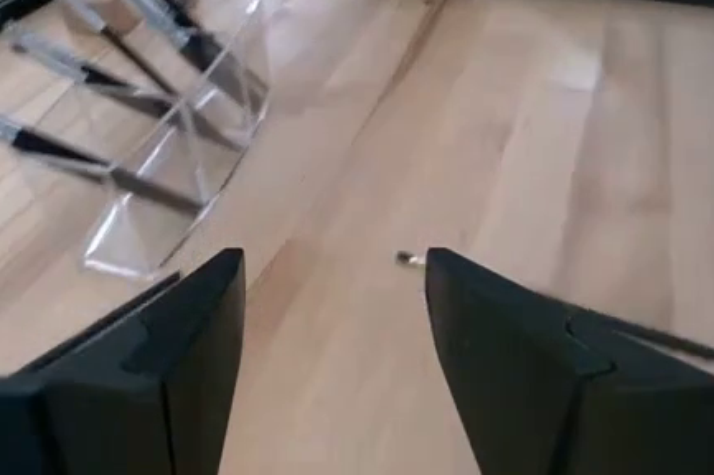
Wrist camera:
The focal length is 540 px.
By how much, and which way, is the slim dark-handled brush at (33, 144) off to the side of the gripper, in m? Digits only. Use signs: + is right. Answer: -0.128
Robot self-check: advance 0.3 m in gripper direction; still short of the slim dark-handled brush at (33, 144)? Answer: Nope.
